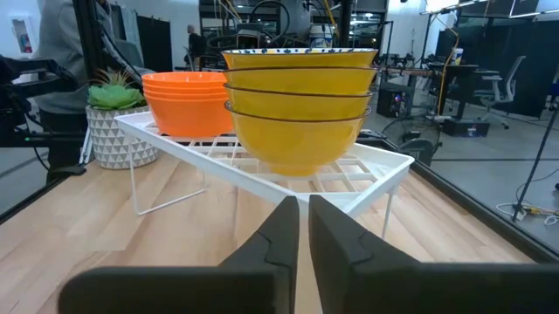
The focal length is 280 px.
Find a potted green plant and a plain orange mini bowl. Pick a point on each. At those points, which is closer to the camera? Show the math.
Potted green plant: pixel (115, 99), depth ≈ 55.5 cm
Plain orange mini bowl: pixel (158, 95), depth ≈ 29.8 cm
Depths: 29.8 < 55.5
Closer: plain orange mini bowl
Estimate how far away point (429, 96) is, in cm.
454.4
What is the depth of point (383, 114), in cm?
495.7
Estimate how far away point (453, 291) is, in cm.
3.5
